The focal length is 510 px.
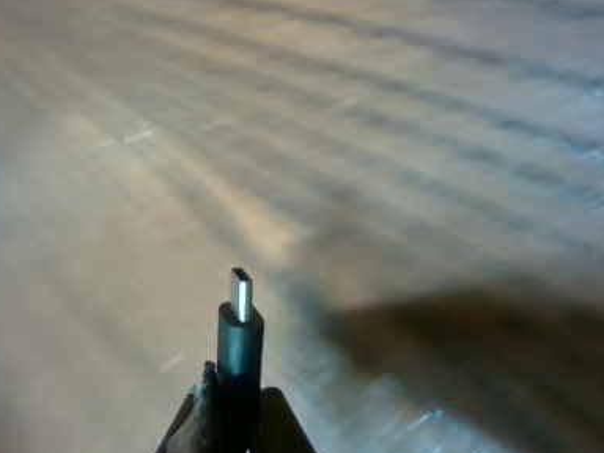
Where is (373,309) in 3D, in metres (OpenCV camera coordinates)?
(0.013, 0.015, 0.096)

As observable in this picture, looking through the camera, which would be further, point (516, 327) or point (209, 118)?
point (209, 118)

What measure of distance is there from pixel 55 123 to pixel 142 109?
4.9cm

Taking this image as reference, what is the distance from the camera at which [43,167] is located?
16.9 centimetres

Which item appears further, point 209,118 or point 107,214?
point 107,214

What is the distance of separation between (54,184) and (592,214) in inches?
6.19

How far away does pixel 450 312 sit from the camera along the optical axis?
0.09m

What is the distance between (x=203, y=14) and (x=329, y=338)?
0.07 m

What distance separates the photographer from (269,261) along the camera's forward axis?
110mm

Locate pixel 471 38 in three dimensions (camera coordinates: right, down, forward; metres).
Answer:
(0.023, -0.026, 0.073)

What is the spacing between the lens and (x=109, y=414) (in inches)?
7.38

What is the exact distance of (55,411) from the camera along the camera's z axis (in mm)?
226

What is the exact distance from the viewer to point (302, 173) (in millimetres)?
98

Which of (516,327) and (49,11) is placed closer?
(516,327)

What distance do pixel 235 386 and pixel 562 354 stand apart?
50 millimetres

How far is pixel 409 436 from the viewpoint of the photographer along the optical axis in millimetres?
99

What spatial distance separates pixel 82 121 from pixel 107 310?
0.205ft

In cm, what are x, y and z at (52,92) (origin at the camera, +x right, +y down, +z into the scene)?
(-7.8, -4.2, 15.2)

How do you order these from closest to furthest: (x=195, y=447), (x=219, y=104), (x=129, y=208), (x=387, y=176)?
(x=195, y=447) < (x=387, y=176) < (x=219, y=104) < (x=129, y=208)

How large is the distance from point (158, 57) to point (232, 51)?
25 millimetres

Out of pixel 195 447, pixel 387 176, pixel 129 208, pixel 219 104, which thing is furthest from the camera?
pixel 129 208

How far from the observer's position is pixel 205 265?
0.12 meters

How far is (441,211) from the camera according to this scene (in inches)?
3.27
